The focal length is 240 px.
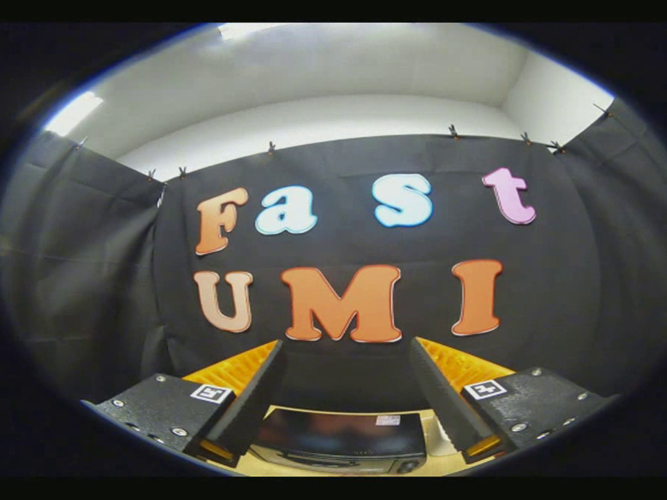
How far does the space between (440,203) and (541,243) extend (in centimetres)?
42.9

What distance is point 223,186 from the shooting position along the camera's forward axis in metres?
0.934

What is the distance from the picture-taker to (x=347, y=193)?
80.0cm

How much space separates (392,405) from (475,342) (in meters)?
0.359

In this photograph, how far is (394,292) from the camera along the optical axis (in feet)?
2.315

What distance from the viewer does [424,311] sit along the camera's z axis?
0.677m

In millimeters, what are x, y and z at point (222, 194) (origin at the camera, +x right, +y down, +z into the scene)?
(-465, -268, 925)

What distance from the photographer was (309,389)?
0.683m

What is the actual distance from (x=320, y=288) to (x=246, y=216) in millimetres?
419

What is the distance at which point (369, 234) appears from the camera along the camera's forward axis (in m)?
0.757

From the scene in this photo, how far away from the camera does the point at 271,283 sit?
0.795 meters

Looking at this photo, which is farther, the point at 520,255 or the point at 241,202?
the point at 241,202

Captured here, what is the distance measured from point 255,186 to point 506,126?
2.312m

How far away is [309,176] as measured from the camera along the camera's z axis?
2.777 ft

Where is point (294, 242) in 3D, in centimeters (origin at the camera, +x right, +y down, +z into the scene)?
(-12.9, -3.0, 80.4)

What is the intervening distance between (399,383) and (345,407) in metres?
0.210

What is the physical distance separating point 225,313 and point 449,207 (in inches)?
35.48

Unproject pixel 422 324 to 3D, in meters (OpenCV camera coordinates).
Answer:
(0.268, 0.258, 0.669)

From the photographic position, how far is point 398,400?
0.615 meters
